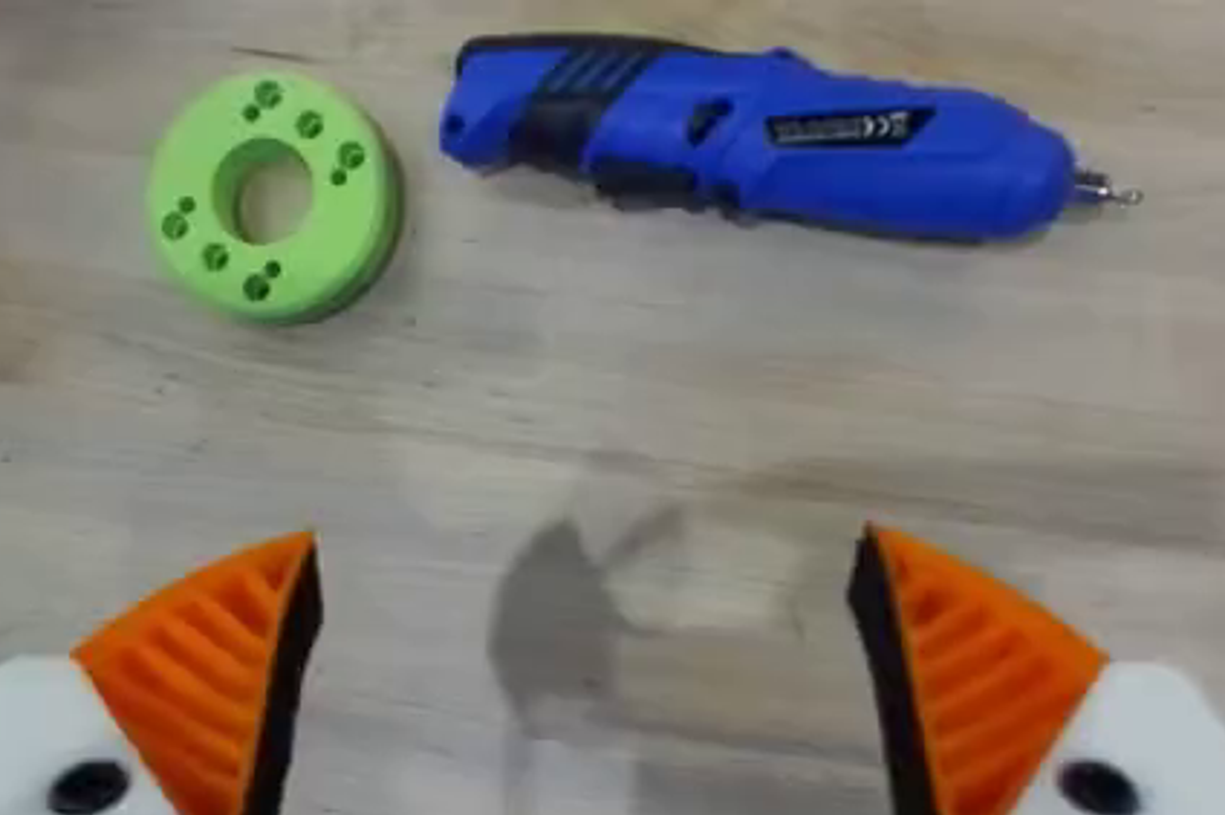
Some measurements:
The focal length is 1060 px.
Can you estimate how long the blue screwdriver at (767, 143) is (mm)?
218 millimetres.
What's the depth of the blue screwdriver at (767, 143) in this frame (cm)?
33.0 centimetres.
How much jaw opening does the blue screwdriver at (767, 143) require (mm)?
51 millimetres.
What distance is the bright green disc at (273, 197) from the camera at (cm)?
39.1 centimetres.
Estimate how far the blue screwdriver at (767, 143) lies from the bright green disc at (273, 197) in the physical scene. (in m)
0.182 metres.
